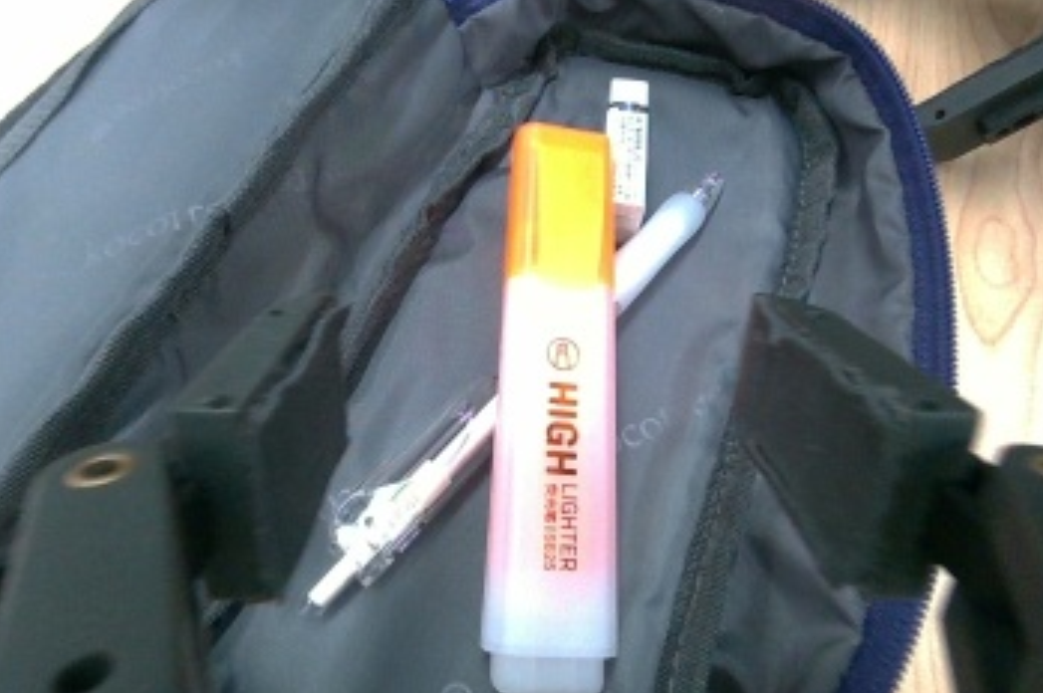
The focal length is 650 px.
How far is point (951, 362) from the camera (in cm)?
12.9
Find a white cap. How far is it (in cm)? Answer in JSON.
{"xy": [626, 91], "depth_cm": 17.6}
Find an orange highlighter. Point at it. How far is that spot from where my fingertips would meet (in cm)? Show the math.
Where the fingertips would meet: at (560, 361), depth ≈ 11.2 cm
Orange highlighter: at (548, 622), depth ≈ 11.9 cm
Forward = object depth - fingertip depth = 11.9 - 11.2 = 0.7 cm
Right of the fingertips ≈ -0.1 cm
Down from the fingertips ≈ 4.8 cm
Straight-line distance = √(forward² + right² + down²) = √(0.7² + (-0.1)² + 4.8²) = 4.9 cm
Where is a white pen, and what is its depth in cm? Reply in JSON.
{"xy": [372, 536], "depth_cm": 13.6}
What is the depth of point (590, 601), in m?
0.121
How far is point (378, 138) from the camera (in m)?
0.170
